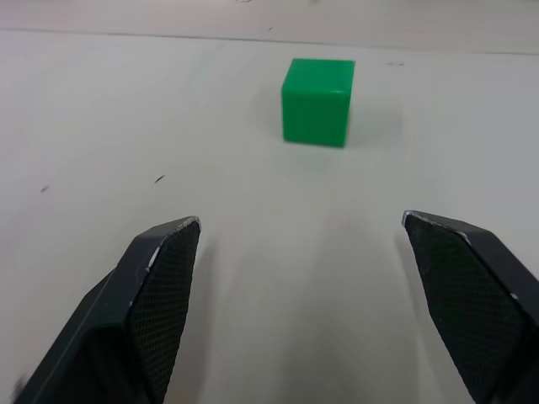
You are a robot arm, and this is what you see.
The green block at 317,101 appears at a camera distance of 13.8 cm.
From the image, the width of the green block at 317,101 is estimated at 2.9 cm.
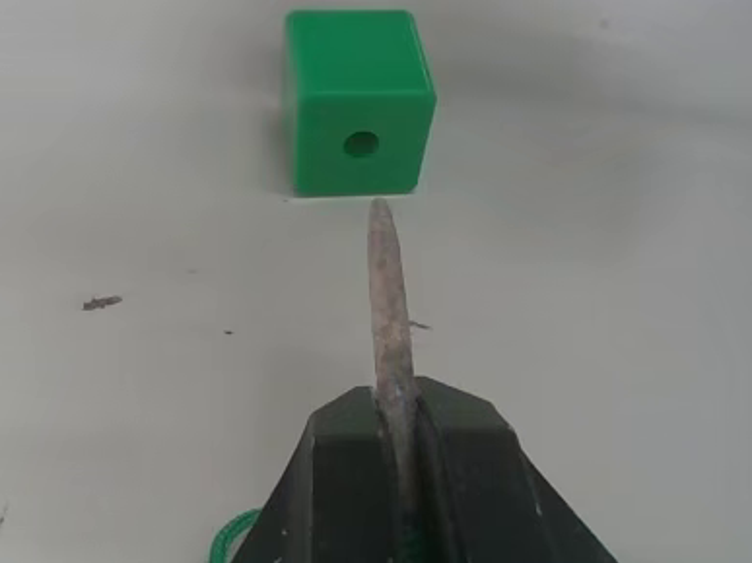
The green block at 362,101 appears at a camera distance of 15.1 cm.
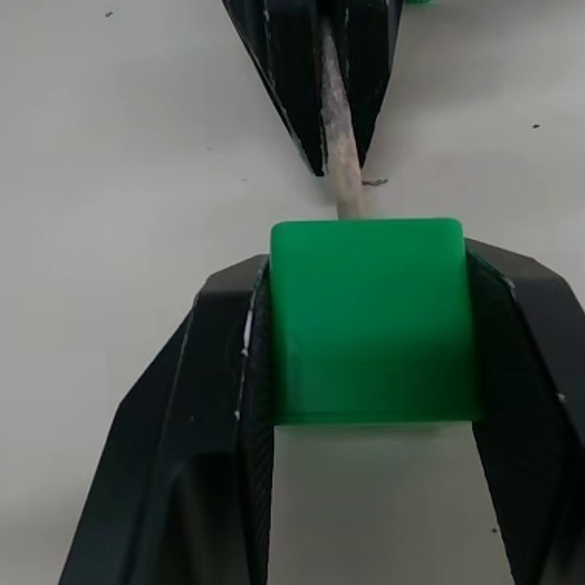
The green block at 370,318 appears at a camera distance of 8.1 cm.
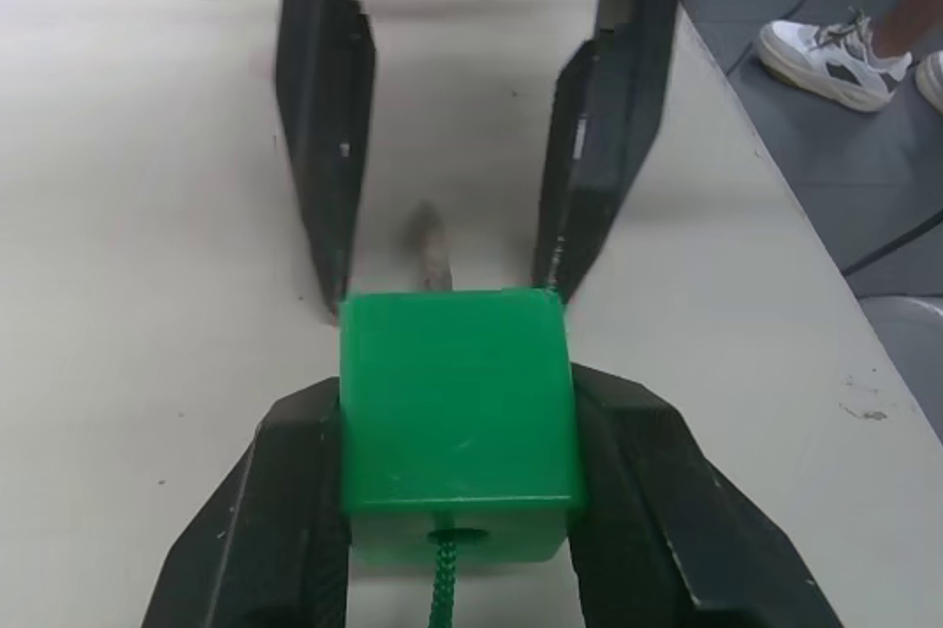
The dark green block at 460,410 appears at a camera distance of 8.2 cm.
